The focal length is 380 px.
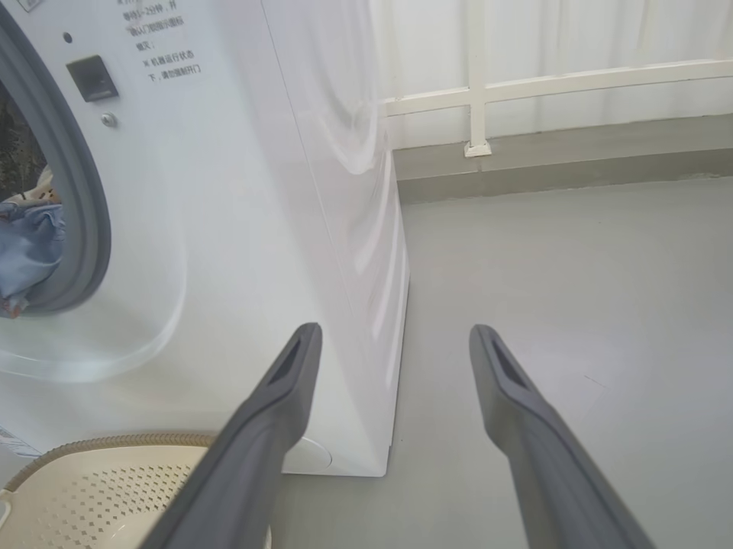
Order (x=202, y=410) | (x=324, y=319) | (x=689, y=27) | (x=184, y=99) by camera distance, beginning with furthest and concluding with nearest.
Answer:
(x=689, y=27) > (x=202, y=410) > (x=324, y=319) > (x=184, y=99)

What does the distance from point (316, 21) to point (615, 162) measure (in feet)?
3.082

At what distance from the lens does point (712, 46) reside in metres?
0.924

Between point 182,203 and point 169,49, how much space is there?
0.088 meters

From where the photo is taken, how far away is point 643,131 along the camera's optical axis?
41.46 inches

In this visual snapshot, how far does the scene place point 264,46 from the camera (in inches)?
8.74

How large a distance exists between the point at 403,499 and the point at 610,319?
457mm

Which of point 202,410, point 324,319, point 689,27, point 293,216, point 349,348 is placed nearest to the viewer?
point 293,216

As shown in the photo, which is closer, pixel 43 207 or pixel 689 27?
pixel 43 207

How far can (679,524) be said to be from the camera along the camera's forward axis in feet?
1.166

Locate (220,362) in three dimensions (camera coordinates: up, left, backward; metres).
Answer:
(-0.081, 0.134, -0.343)

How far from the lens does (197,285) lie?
0.946ft

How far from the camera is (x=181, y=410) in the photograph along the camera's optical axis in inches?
16.03

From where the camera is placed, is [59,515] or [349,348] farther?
[59,515]

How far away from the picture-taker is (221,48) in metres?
0.194

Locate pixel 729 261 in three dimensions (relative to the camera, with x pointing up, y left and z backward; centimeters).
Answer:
(2.8, -68.7, -66.8)

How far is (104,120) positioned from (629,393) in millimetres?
642

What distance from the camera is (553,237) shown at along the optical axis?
85.0cm

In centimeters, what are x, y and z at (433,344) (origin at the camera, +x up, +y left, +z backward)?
(-12.3, -11.6, -65.1)

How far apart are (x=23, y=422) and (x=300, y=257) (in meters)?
0.522

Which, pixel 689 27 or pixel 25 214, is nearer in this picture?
pixel 25 214

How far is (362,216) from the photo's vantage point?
1.391 ft

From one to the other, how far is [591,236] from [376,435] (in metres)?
0.690
